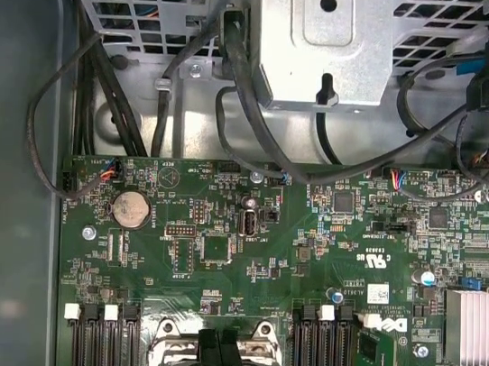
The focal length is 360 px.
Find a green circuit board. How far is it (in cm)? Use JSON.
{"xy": [203, 257], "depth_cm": 20.5}
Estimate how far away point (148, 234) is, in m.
0.20
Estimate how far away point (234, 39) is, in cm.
14.1
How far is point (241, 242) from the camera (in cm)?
20.6
